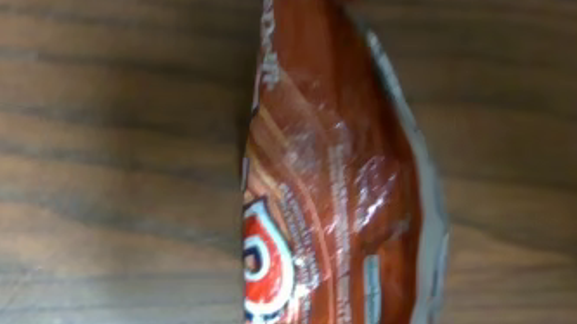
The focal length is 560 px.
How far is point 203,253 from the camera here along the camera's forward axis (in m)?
0.166

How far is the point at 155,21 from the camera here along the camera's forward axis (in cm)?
16.6

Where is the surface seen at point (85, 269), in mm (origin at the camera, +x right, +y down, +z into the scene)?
(-59, 31, 158)

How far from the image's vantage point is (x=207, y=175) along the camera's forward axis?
16.7 cm

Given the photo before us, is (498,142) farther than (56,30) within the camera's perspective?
Yes

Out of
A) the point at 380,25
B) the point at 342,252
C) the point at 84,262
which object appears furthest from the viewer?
the point at 380,25

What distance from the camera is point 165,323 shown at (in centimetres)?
16.2

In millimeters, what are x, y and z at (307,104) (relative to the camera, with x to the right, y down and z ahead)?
(4, -14, 137)

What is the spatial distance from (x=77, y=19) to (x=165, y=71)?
29 millimetres

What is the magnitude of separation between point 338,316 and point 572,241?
9.9cm

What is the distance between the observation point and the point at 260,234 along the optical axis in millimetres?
149

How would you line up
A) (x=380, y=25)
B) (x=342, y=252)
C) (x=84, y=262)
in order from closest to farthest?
(x=342, y=252), (x=84, y=262), (x=380, y=25)

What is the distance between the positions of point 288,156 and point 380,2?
7.0 centimetres

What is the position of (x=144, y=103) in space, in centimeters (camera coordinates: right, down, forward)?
(-4.3, -1.7, 16.4)

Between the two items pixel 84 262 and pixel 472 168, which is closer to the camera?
pixel 84 262

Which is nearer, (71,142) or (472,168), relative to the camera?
(71,142)

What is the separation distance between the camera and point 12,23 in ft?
0.517

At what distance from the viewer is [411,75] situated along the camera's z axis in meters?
0.183

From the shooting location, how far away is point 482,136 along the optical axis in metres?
0.188

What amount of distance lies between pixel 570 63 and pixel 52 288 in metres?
0.181

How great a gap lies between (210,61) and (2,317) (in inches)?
3.76

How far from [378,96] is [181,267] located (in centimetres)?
7.7

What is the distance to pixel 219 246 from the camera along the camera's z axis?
167 mm
